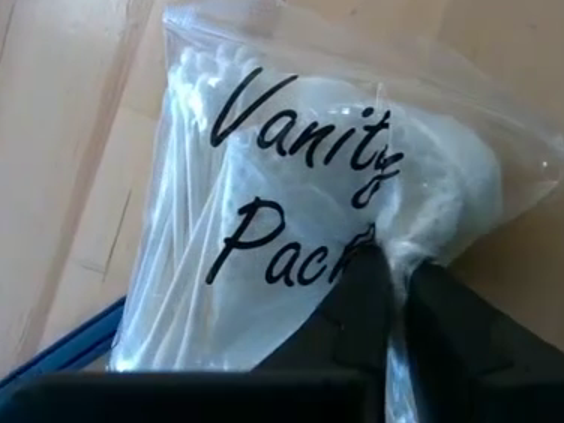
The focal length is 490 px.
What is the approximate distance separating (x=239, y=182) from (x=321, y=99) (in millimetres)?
24

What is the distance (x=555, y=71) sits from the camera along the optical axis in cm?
9.4

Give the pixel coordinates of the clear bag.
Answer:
(393, 240)

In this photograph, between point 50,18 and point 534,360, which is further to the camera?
point 50,18

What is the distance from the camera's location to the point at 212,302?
0.104 m

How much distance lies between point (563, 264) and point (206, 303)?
2.93 inches

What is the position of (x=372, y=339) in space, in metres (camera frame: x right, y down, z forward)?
(0.013, 0.018, 0.066)

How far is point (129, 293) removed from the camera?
0.413 ft

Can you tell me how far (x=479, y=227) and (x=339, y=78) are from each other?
0.043 metres

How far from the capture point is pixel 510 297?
0.320ft

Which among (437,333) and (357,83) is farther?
(357,83)

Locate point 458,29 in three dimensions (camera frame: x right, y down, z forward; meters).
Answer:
(0.039, -0.041, 0.103)

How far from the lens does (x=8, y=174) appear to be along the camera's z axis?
0.165 meters

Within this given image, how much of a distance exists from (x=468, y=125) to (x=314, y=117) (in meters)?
0.032

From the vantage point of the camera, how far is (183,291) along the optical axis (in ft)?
0.357

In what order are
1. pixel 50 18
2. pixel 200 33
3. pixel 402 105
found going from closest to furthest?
pixel 402 105, pixel 200 33, pixel 50 18

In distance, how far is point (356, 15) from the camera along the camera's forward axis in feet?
0.374

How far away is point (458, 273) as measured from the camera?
10.3cm
